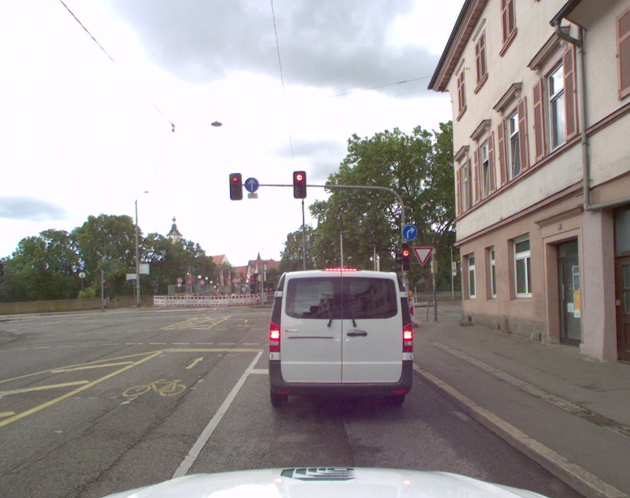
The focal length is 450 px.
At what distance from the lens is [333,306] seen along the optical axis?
5.48 metres

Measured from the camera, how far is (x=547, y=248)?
37.6 ft

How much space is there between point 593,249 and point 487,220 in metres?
6.58

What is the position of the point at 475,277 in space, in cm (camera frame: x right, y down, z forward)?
(614, 112, 1724)

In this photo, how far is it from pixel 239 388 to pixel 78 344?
28.9 feet

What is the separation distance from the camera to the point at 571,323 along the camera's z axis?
11314 mm

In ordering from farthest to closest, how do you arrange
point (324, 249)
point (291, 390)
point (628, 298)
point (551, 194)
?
point (324, 249)
point (551, 194)
point (628, 298)
point (291, 390)

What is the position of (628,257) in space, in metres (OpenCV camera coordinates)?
(6.03, 0.19, 8.75)

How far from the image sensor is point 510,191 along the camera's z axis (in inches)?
548

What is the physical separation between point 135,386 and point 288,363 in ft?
11.2

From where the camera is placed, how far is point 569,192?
10.2 metres

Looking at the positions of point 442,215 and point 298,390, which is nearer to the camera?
point 298,390

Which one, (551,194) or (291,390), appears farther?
(551,194)

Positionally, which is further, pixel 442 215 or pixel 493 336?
pixel 442 215

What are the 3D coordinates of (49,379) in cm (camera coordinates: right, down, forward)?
(-494, 240, 809)

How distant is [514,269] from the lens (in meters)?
14.0

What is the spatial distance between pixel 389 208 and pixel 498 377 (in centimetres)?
3883

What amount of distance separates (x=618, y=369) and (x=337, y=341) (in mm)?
5863

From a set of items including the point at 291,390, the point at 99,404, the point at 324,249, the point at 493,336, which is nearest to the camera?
the point at 291,390

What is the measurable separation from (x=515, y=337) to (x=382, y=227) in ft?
96.9

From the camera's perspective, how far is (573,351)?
32.5 ft

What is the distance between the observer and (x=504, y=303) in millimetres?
14401

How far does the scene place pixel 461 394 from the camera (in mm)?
6175
